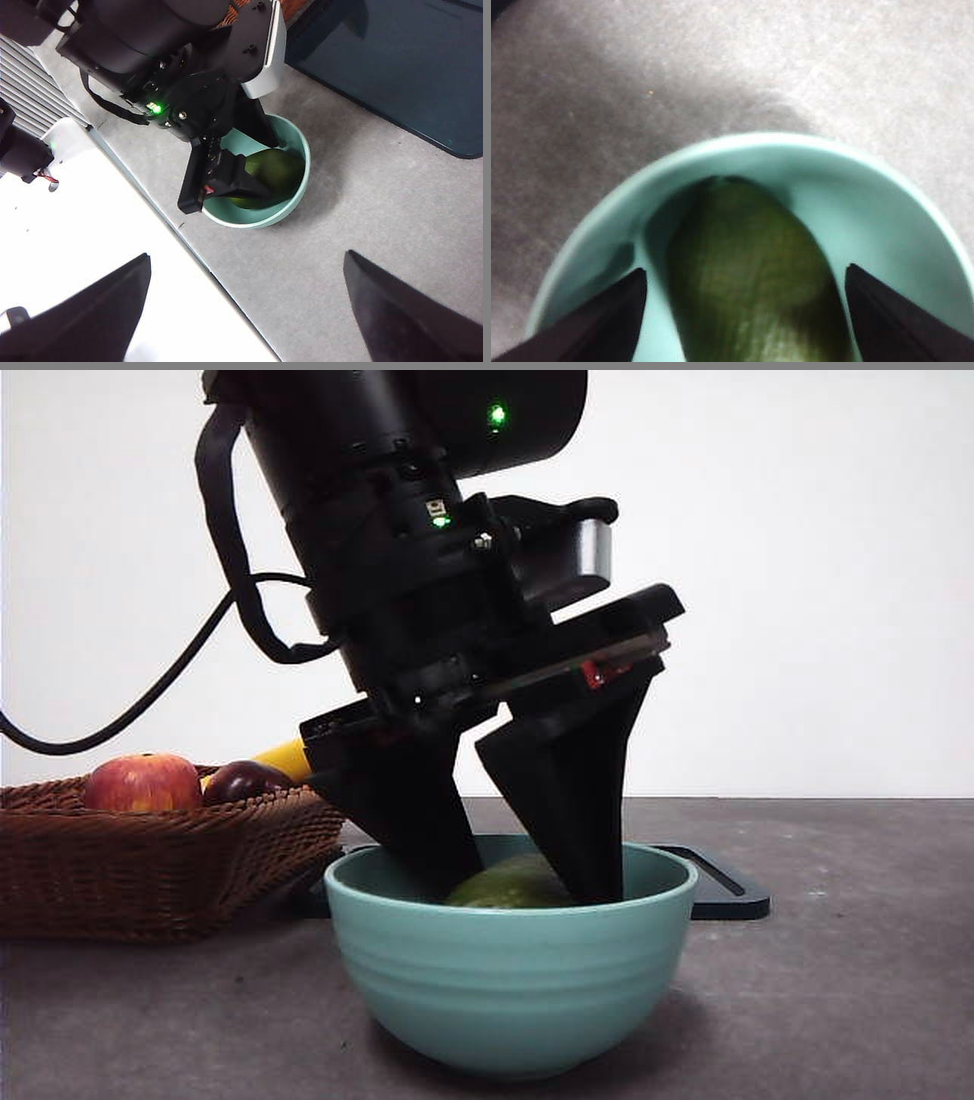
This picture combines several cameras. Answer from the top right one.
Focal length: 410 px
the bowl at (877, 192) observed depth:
120 millimetres.
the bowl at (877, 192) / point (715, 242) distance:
50 millimetres.
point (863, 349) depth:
106 millimetres.
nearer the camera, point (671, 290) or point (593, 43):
Point (671, 290).
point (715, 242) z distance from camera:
113 millimetres.
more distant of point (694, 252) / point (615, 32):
Point (615, 32).
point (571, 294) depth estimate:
106 millimetres.
